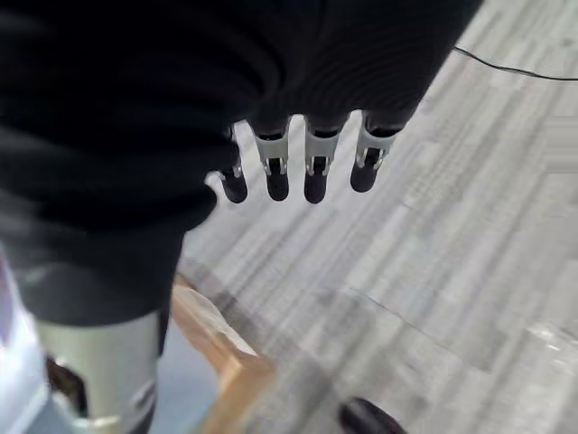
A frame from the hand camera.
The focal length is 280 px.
camera range to point (237, 304): 0.682 metres
sensor-to-point (546, 362) distance: 0.508 metres
point (405, 261) vs point (187, 187) depth delta: 0.566 metres
depth of point (467, 197): 0.654 metres
